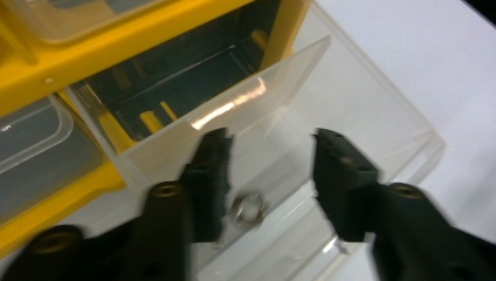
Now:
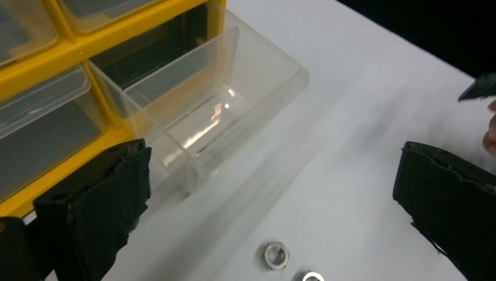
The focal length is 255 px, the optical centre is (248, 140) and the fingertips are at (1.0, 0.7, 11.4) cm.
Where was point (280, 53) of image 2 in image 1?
[396, 96]
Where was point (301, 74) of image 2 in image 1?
[431, 147]
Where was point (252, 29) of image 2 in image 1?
[352, 43]
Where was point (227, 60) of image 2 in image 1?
[297, 77]
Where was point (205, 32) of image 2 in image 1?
[270, 25]
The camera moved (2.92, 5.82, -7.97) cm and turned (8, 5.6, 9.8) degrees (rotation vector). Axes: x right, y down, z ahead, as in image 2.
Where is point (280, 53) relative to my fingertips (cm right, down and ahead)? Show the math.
Match in image 1: (396, 96)
Lens distortion: small
Without the rotation = (396, 96) rotated by (-8, -5.6, -9.8) degrees = (356, 112)
Disparity in x = 356 - 280 = 76 px
Pixels from centre = 356 - 248 = 108 px
Depth = (focal length · move right - pixels from centre · move ahead) / disparity = (255 · 2.92 - 108 · (-7.97)) / 76 = (744.6 - (-860.76)) / 76 = 1605.36 / 76 = 21.1 cm
Right of the camera = (x - centre x) · depth / focal length = (280 - 248) · 21.1 / 255 = 2.6 cm
Down from the camera = (y - centre y) · depth / focal length = (53 - 140) · 21.1 / 255 = -7.2 cm
Offset = (right, down, depth) - fingertips = (2.6, -7.2, 21.1) - (1.0, 0.7, 11.4) = (1.6, -7.9, 9.7) cm
Between the fingers? no
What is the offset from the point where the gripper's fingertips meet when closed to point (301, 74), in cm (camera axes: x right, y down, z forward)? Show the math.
Match in image 1: (431, 147)
Lens distortion: small
Without the rotation = (431, 147) rotated by (-8, -5.6, -9.8) degrees = (398, 154)
Disparity in x = 398 - 301 = 97 px
Pixels from centre = 398 - 248 = 150 px
Depth = (focal length · move right - pixels from centre · move ahead) / disparity = (255 · 2.92 - 150 · (-7.97)) / 97 = (744.6 - (-1195.5)) / 97 = 1940.1 / 97 = 20.0 cm
Right of the camera = (x - centre x) · depth / focal length = (301 - 248) · 20.0 / 255 = 4.2 cm
Down from the camera = (y - centre y) · depth / focal length = (74 - 140) · 20.0 / 255 = -5.2 cm
Offset = (right, down, depth) - fingertips = (4.2, -5.2, 20.0) - (1.0, 0.7, 11.4) = (3.2, -5.9, 8.6) cm
Between the fingers? no
